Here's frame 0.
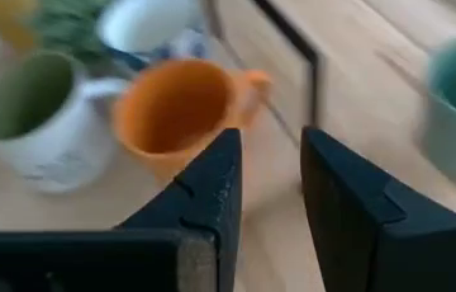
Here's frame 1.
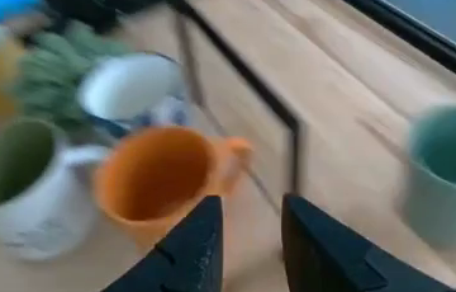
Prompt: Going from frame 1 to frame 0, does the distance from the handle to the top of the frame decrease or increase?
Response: decrease

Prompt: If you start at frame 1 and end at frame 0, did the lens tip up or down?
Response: down

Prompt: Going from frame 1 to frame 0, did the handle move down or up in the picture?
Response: up

